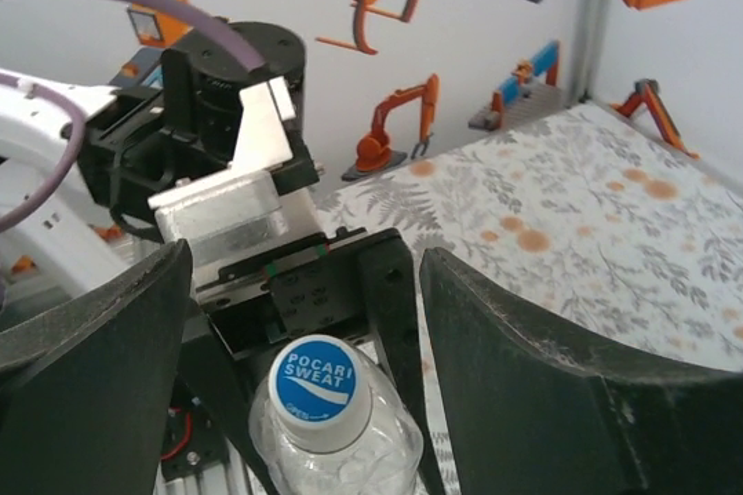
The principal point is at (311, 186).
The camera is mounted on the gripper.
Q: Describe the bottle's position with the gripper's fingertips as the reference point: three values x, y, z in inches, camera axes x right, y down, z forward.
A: (0.3, 2.0, 0.1)
